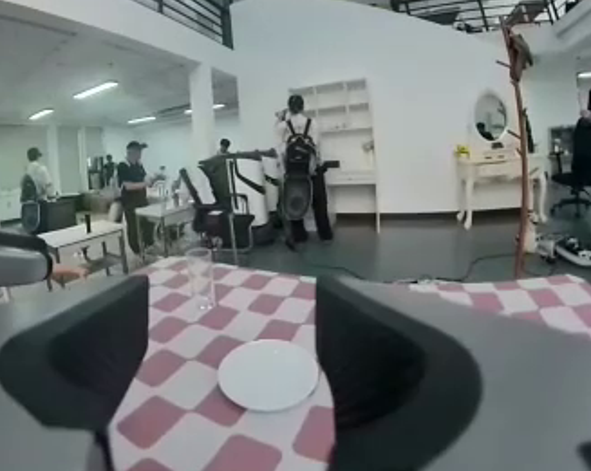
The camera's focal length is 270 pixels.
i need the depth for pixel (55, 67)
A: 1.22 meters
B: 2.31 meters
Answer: B
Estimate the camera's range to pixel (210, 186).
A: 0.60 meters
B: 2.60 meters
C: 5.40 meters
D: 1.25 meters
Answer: B
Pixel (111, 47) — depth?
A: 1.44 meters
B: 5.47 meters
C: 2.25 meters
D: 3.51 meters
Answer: C
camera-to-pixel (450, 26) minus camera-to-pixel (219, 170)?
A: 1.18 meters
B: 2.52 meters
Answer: A
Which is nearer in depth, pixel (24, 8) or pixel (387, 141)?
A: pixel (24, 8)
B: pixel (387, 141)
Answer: A
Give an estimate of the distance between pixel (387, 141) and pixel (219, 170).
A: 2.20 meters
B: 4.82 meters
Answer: A
